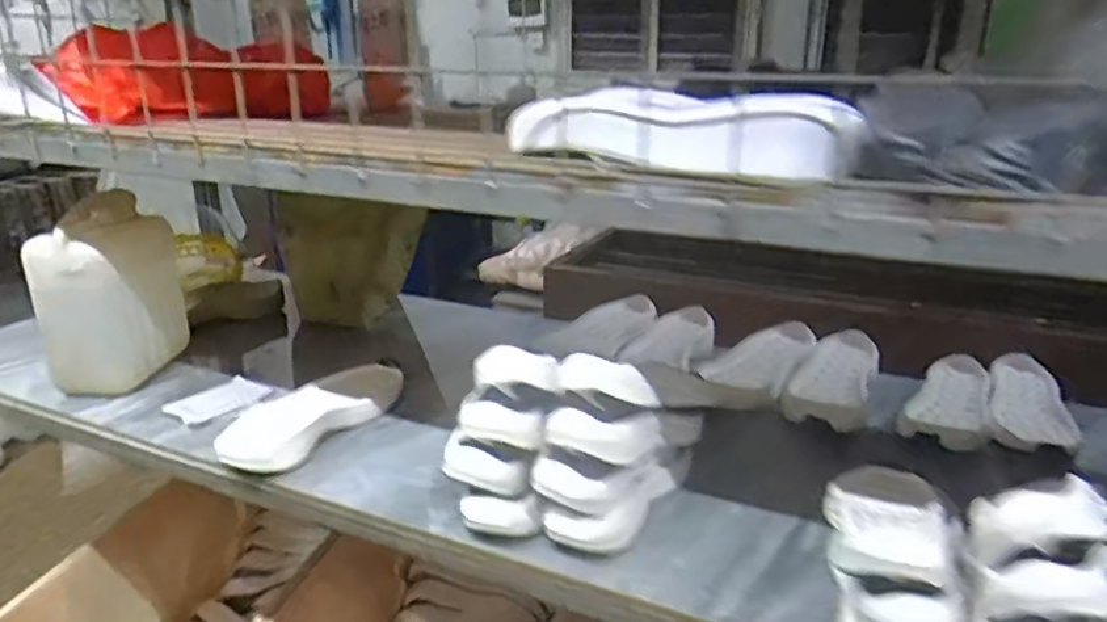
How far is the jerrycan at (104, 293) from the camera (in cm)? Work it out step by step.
Endpoints: (85, 197), (132, 389)
Real size ~ 29.4 cm
Apparent size = sqrt((132 - 85)**2 + (389 - 197)**2) = 198 px
Focal length ~ 740 px
Distance = focal length * real size / apparent size = 740 * 29.4 / 198 = 109.9 cm
